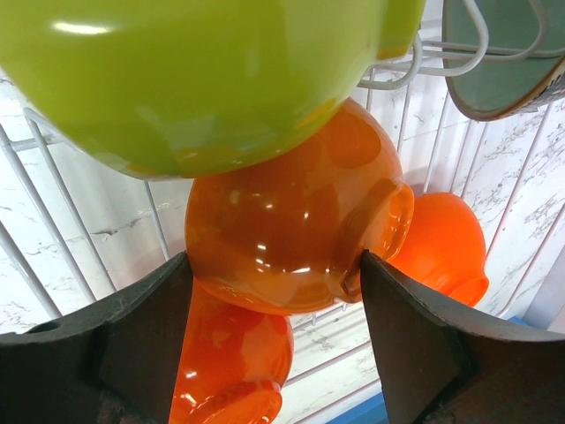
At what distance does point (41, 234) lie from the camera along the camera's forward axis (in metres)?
0.17

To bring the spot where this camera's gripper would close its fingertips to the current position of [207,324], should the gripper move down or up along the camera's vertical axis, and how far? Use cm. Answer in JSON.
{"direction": "down", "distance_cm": 3.6}

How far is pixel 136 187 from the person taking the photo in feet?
0.58

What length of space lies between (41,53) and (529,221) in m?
0.48

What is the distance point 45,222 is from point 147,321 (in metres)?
0.11

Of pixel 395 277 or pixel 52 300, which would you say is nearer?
pixel 395 277

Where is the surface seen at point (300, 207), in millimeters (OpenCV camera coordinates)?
(7, -2, 126)

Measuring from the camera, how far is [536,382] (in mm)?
52

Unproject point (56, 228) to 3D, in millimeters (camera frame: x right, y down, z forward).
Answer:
(-112, 8, 171)

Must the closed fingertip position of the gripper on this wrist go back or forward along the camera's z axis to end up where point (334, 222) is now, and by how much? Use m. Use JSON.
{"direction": "back", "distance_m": 0.020}

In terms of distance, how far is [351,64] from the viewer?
0.07 metres

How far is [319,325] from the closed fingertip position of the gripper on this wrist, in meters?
0.20

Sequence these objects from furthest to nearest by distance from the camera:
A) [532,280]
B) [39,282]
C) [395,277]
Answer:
[532,280] > [39,282] > [395,277]

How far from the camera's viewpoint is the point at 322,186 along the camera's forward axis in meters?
0.13

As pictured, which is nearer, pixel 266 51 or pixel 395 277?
pixel 266 51

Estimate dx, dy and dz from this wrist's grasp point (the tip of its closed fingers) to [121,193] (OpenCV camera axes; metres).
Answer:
(-0.080, -0.031, 0.027)

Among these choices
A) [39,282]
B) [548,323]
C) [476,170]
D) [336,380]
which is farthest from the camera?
[548,323]

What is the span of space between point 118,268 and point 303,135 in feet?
0.53

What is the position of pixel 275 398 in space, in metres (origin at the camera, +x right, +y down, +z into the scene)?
(-0.003, 0.100, 0.185)

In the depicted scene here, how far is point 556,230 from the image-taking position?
1.483 feet

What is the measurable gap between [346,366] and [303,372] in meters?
0.06

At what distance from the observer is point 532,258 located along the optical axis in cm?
46.8

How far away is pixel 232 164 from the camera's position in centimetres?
8.1

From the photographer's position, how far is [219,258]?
0.438 ft

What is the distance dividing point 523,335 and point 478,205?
1.010 ft

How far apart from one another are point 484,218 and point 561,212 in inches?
6.45
